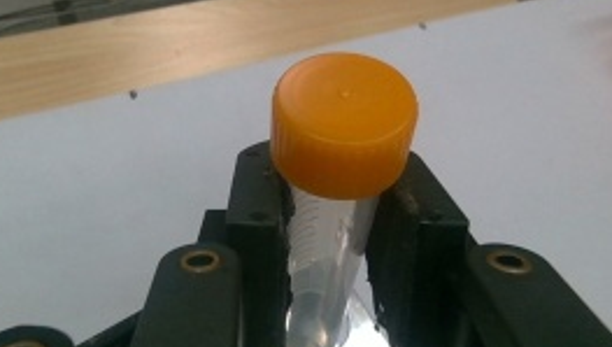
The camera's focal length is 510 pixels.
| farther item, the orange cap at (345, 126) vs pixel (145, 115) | pixel (145, 115) |
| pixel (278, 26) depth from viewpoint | 36.5 cm |
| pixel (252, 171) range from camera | 9.5 cm |
